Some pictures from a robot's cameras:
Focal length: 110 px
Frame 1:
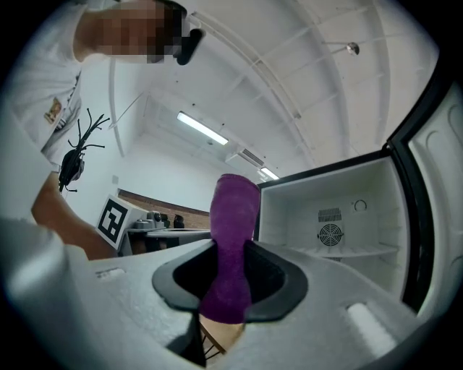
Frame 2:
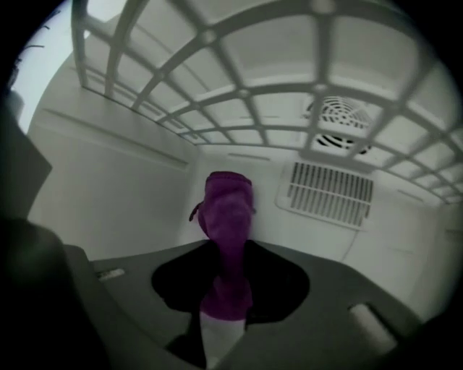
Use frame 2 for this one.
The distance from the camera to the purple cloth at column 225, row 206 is 0.1 meters.
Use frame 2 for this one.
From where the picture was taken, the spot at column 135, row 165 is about 0.1 meters away.
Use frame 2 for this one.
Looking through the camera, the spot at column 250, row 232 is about 0.1 meters away.
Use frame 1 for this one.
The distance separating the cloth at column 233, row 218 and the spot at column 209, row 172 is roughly 4.0 meters.
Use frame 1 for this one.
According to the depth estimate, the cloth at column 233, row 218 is 0.1 meters from the camera.
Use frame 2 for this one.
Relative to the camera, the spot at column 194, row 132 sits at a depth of 0.1 meters.
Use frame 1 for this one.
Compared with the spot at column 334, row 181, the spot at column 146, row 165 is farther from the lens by 2.4 meters.
